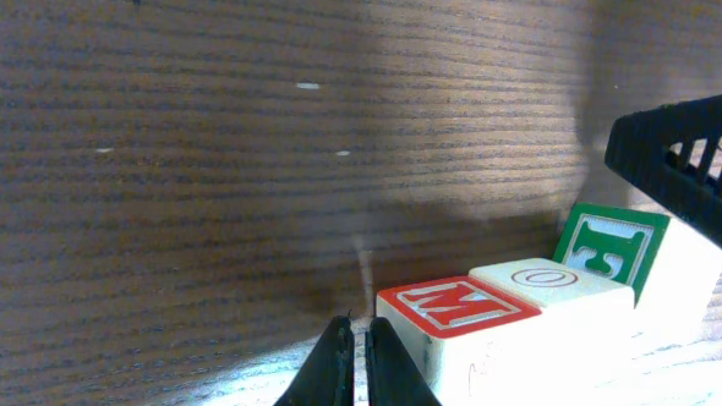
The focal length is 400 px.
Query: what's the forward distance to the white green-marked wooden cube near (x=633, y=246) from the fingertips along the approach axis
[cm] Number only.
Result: 2.1
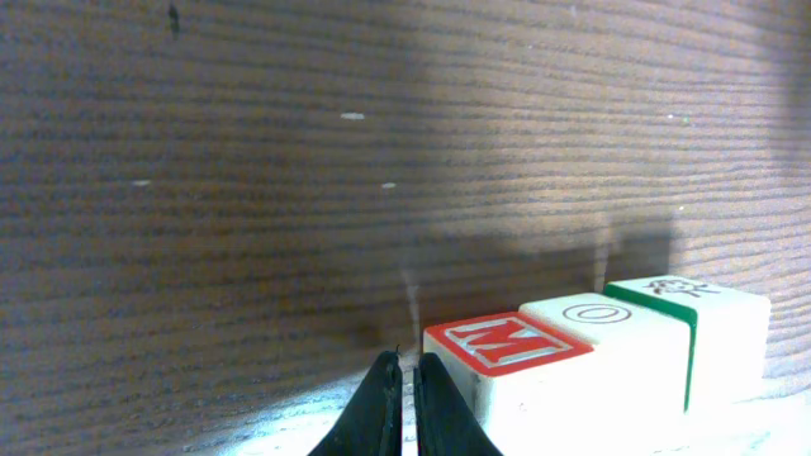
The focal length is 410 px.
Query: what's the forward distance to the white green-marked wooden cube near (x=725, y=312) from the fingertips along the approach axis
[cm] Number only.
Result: 1.5
